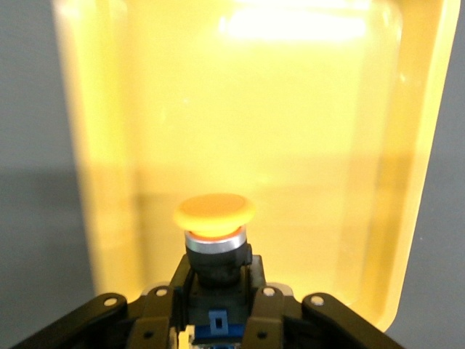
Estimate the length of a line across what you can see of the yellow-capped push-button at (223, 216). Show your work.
True size ≈ 3.7 cm
Edge pixels: (174, 216), (252, 216)
Size in the image = 252 - 174 = 78 px
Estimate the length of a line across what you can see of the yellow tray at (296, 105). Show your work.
True size ≈ 28.8 cm
Edge pixels: (77, 165), (426, 165)
Size in the image = 426 - 77 = 349 px
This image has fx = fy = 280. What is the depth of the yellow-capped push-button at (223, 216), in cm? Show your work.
Depth = focal length · true size / size in the image = 280 · 3.7 / 78 = 13.3 cm
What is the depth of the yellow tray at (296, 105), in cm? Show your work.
Depth = focal length · true size / size in the image = 280 · 28.8 / 349 = 23.1 cm
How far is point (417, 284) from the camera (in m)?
0.311
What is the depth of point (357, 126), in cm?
24.7
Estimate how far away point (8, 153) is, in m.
0.212
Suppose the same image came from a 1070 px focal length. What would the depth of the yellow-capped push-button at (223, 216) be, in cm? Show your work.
Depth = focal length · true size / size in the image = 1070 · 3.7 / 78 = 50.8 cm
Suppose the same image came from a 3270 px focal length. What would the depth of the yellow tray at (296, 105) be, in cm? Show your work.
Depth = focal length · true size / size in the image = 3270 · 28.8 / 349 = 269.8 cm
